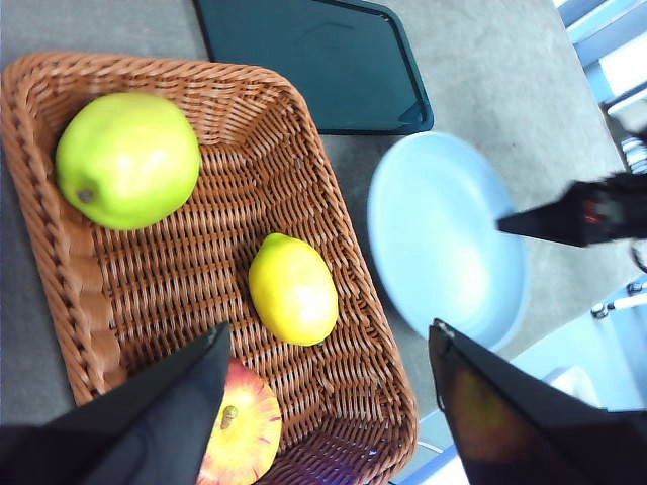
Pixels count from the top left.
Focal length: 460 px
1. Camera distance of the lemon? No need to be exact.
0.29 m
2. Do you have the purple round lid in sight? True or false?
False
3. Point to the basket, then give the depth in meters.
(x=354, y=333), 0.33 m
